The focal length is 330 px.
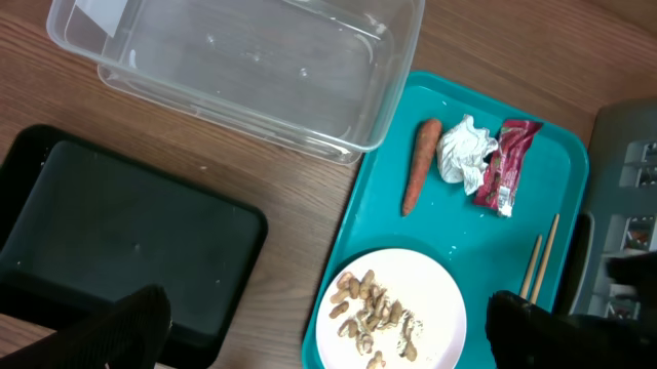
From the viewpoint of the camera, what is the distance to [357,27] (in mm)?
423

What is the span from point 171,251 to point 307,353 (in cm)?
20.0

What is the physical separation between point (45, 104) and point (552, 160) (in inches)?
25.30

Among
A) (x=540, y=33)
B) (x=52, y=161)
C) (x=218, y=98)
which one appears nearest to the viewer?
(x=218, y=98)

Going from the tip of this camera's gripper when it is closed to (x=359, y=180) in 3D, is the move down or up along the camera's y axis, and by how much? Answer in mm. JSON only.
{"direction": "up", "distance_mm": 39}

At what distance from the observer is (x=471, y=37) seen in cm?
45.7

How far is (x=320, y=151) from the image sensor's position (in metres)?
0.415

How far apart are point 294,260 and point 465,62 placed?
351 millimetres

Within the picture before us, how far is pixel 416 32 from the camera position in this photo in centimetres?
33.0

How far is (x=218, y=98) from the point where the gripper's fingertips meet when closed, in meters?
0.258

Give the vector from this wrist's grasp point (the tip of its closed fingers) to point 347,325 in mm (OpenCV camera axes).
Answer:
(23, 137, 310)

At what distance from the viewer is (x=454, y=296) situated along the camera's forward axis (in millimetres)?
415

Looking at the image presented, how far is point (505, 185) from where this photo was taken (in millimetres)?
425

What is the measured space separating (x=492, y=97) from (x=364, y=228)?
0.254 m

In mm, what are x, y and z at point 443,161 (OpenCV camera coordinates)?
(136, -29, 396)

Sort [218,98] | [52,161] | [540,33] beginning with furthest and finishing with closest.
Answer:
[540,33] → [52,161] → [218,98]

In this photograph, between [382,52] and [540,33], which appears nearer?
[382,52]

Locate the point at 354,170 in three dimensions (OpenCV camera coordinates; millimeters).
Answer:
(32, -19, 422)

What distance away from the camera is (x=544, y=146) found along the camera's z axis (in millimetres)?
463

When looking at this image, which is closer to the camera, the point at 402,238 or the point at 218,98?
the point at 218,98

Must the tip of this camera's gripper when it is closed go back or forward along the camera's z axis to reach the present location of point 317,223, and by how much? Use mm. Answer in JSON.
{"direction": "forward", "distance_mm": 317}

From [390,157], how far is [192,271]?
0.276 meters

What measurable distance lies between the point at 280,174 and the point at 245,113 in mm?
113

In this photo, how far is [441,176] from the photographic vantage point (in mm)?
412

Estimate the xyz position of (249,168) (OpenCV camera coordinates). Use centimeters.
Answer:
(-9.6, -2.0, 40.3)

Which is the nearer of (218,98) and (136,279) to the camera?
(218,98)

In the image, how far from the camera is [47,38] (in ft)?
1.233
